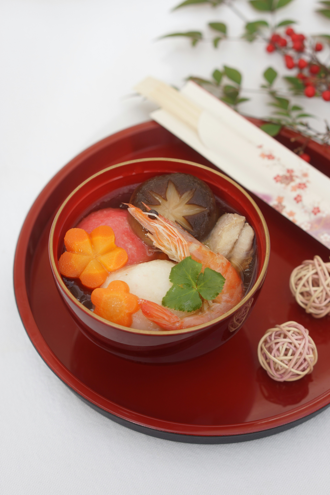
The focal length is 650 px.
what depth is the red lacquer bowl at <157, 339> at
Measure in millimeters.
I'd estimate 319 mm.
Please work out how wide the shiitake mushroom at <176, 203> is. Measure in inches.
1.9 in or so.
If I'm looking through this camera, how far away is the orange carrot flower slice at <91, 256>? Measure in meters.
I'd say 0.357 m.
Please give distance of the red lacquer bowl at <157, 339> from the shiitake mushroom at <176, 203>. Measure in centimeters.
Looks like 9.0 cm.
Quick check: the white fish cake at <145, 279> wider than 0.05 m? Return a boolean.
False
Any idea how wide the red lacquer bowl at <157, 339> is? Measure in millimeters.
It's about 115 mm across.
